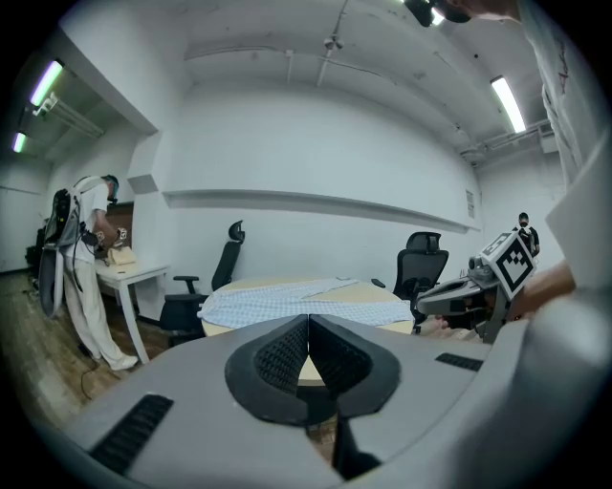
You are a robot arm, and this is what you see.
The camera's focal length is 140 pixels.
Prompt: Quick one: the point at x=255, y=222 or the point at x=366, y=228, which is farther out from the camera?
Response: The point at x=366, y=228

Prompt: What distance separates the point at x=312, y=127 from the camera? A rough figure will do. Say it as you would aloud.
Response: One hundred thirty-eight centimetres

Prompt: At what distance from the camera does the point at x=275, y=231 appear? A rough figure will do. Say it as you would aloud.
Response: One hundred forty-seven centimetres

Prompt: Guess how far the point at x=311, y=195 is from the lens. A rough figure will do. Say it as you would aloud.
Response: One hundred forty-three centimetres

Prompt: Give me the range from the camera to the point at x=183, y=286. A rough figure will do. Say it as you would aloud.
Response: One hundred twenty-one centimetres

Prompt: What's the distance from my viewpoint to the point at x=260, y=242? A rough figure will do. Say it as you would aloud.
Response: One hundred forty-four centimetres

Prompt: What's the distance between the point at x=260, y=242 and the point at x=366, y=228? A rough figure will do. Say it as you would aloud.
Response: One hundred twenty-two centimetres

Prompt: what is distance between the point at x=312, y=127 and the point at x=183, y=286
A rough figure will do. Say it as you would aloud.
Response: Two hundred twenty-three centimetres

